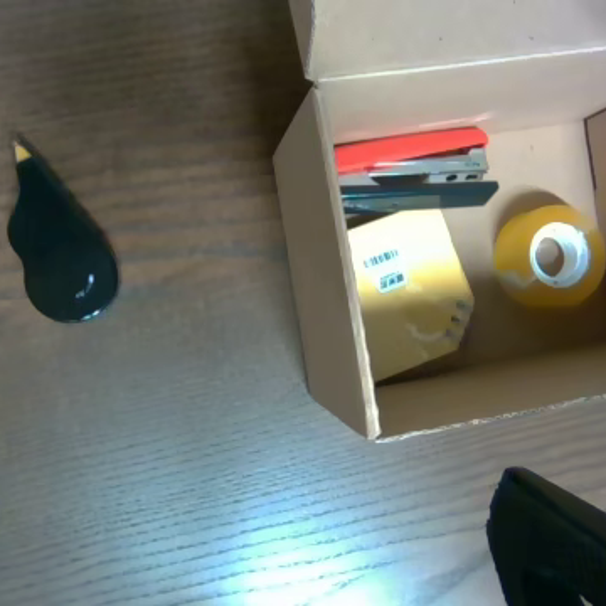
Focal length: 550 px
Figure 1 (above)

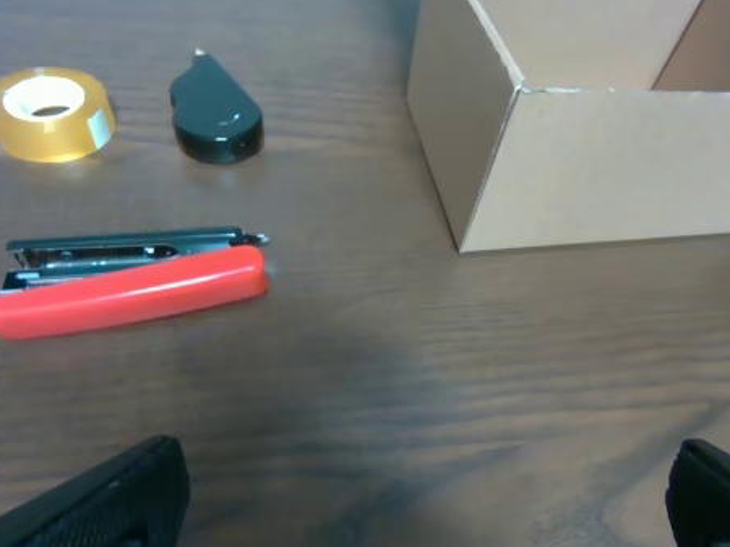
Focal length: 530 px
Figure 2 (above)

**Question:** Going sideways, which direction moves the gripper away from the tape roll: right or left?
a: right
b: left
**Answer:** a

